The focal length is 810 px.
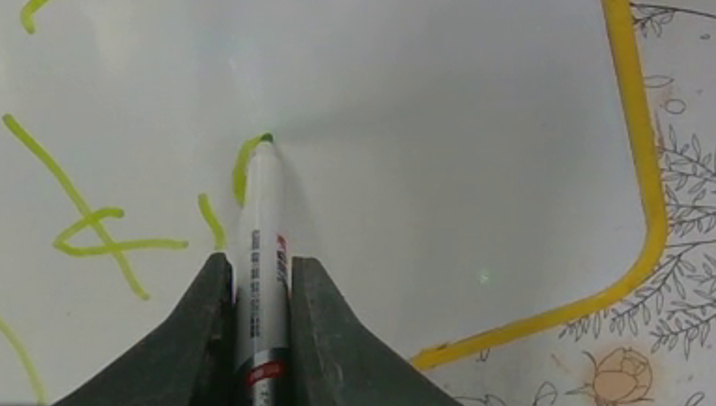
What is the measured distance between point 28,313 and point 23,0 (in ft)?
0.296

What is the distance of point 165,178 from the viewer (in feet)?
0.656

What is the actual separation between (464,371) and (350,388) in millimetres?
194

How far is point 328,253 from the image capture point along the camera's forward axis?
8.59 inches

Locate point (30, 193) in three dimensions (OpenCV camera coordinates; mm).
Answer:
(-83, -2, 197)

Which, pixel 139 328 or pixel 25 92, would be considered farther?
pixel 139 328

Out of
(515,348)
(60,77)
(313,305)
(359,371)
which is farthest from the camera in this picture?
(515,348)

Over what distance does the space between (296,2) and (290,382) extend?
0.100 m

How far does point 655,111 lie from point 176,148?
0.577 ft

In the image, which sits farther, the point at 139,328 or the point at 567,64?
the point at 139,328

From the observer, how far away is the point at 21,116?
186 mm

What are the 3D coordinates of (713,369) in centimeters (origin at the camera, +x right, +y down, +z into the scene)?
(10.9, 5.1, 26.5)

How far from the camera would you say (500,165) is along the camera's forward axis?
21.1cm

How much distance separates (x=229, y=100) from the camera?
0.626 ft

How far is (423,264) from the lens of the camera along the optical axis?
0.737 feet

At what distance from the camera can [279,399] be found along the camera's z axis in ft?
0.343

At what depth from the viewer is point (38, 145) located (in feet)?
0.624

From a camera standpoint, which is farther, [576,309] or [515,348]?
[515,348]

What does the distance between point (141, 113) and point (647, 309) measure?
6.93 inches

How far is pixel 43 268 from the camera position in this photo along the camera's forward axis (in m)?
0.210

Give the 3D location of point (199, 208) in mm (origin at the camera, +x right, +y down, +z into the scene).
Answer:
(-41, 1, 206)

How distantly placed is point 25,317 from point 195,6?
103mm

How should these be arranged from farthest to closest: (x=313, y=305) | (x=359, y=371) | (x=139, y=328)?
(x=139, y=328)
(x=313, y=305)
(x=359, y=371)
